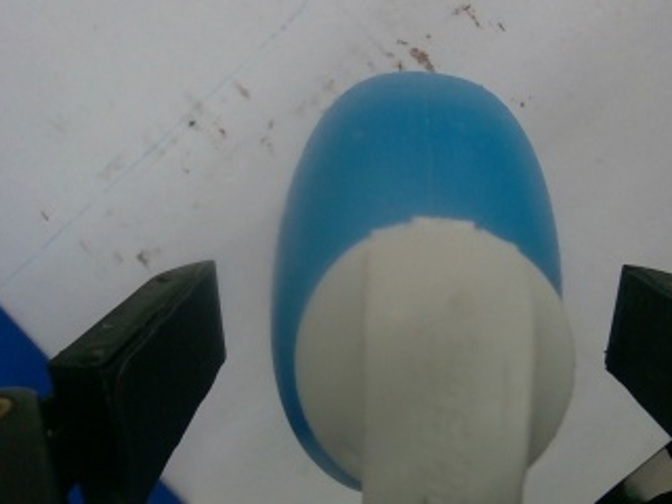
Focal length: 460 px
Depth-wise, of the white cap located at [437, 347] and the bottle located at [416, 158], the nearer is the white cap.
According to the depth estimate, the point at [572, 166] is 22.8 centimeters from the camera.
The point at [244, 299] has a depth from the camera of 24.6 centimeters.
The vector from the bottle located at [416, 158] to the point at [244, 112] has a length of 19.0 centimeters.
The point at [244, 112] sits 24.2 centimeters from the camera.
